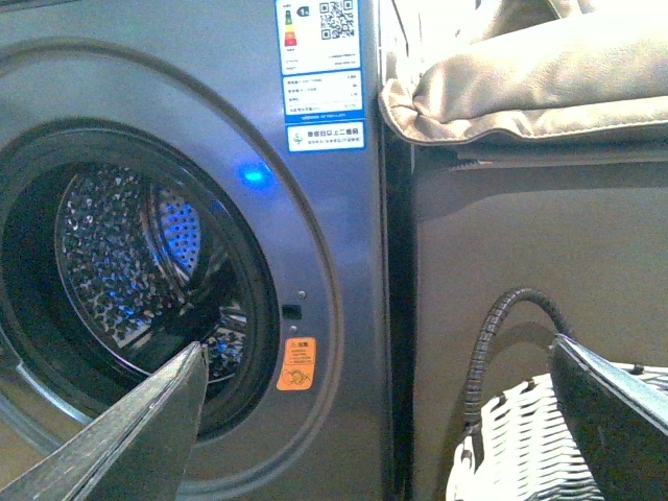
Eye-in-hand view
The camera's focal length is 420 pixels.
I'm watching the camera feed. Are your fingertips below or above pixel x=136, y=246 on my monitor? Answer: In the frame, the fingertips are below pixel x=136, y=246.
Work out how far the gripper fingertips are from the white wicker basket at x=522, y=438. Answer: Something like 29.3cm.
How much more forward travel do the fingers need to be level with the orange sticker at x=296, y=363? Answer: About 22.2cm along the axis.
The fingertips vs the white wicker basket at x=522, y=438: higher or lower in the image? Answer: The fingertips are higher in the image.
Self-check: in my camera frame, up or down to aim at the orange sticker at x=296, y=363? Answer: It's down.
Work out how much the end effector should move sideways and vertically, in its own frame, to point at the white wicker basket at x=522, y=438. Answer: It's 14.0cm to the right and 21.9cm down in the gripper's frame.
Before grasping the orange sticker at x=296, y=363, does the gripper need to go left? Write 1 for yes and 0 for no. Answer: 1
